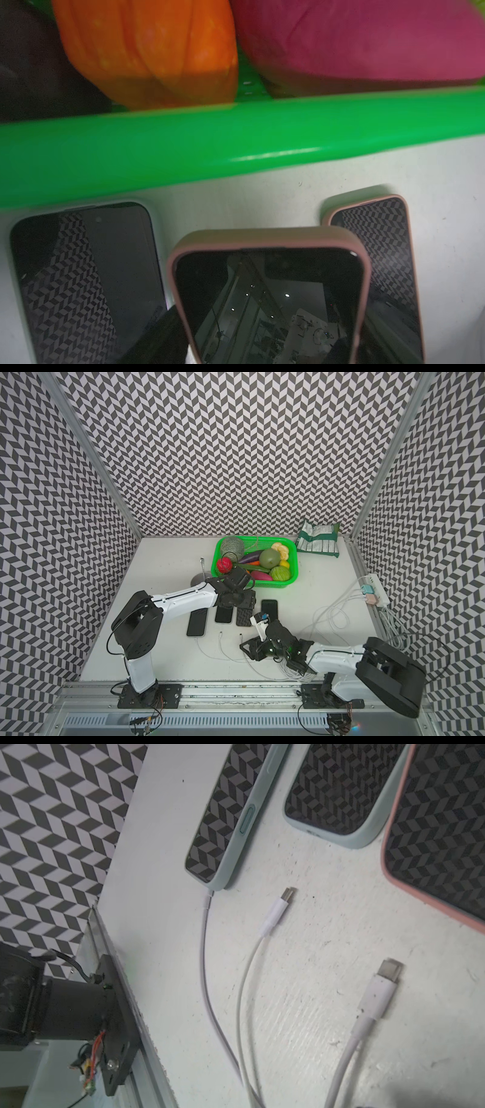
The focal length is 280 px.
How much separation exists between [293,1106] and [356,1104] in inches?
1.33

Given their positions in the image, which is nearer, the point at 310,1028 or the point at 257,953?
the point at 310,1028

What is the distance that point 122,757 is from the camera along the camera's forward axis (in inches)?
20.21

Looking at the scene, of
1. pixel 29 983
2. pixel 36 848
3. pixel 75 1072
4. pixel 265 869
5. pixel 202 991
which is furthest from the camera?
pixel 36 848

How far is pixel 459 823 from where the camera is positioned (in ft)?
0.278

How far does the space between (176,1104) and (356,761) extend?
0.769 feet

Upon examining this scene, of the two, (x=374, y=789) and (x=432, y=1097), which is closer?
(x=432, y=1097)

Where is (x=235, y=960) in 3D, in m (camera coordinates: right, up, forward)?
(-0.003, -0.023, 0.192)

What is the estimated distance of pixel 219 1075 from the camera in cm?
17.4

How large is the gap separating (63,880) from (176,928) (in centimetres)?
37.0

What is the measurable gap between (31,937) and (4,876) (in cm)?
10.4

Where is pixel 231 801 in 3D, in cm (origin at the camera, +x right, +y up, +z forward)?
(-0.6, 8.3, 21.7)

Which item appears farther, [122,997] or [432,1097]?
[122,997]

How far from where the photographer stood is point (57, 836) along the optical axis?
0.512m

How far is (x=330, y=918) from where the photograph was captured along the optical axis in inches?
5.49

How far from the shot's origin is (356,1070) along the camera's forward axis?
0.108 metres

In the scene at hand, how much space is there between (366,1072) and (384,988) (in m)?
0.033

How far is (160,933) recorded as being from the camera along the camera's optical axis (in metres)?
0.293

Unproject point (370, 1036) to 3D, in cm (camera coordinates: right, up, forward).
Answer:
(5.4, -4.3, 10.8)

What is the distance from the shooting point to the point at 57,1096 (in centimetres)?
43.1

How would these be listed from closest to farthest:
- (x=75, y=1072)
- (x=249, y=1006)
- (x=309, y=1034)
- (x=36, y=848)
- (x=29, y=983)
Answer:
(x=309, y=1034) < (x=249, y=1006) < (x=29, y=983) < (x=75, y=1072) < (x=36, y=848)

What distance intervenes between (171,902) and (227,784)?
4.76 inches

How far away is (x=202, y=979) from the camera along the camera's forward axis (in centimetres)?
21.5
